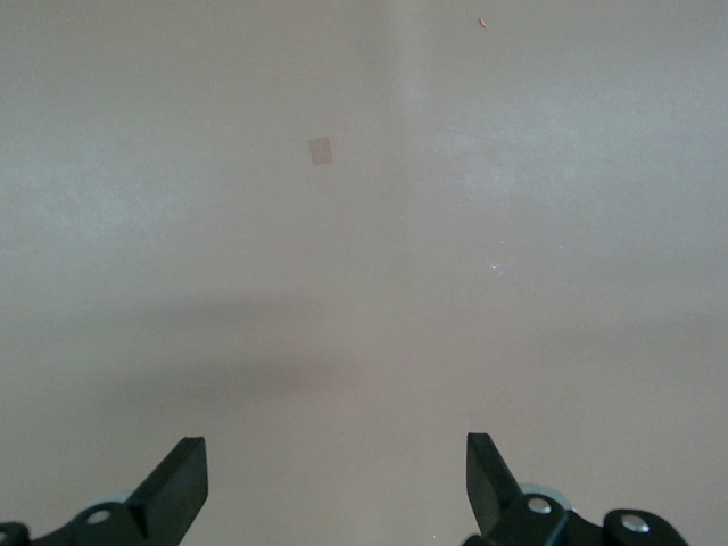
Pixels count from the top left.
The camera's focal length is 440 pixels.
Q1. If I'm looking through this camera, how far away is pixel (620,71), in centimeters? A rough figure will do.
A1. 49

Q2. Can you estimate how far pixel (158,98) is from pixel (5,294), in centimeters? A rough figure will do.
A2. 30

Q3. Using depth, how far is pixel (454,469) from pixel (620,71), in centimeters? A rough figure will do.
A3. 51

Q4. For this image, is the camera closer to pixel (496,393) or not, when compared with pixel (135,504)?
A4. No

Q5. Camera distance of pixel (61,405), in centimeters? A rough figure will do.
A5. 55

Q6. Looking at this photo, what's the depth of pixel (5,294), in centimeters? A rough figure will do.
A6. 53

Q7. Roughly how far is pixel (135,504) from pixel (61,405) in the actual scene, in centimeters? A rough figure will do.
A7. 55

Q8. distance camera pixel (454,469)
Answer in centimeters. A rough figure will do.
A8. 56

